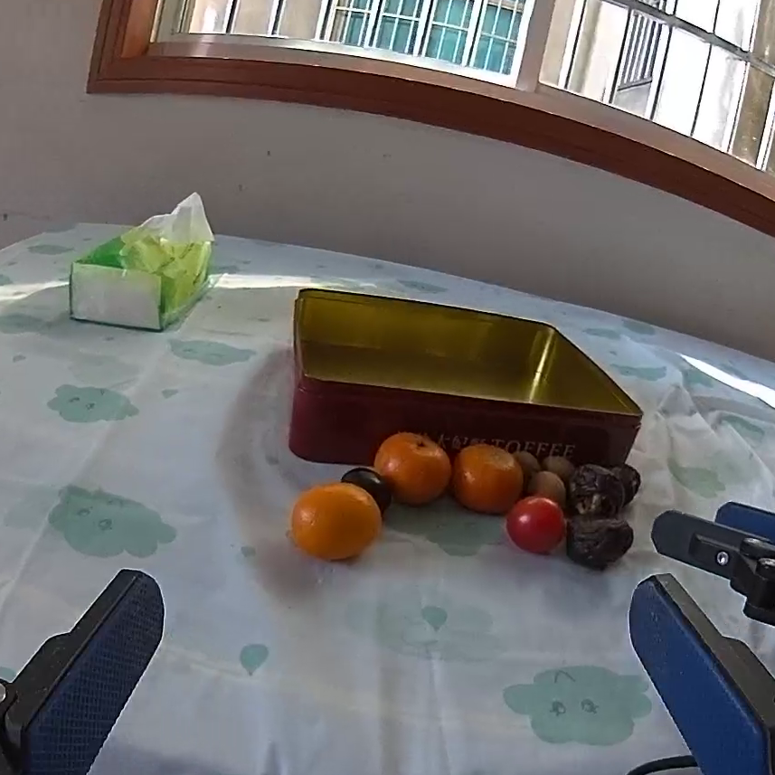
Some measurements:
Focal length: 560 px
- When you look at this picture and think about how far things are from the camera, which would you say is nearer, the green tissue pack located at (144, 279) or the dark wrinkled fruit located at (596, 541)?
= dark wrinkled fruit
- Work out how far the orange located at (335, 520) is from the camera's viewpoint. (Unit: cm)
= 24.3
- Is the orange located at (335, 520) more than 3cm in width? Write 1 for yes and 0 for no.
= 1
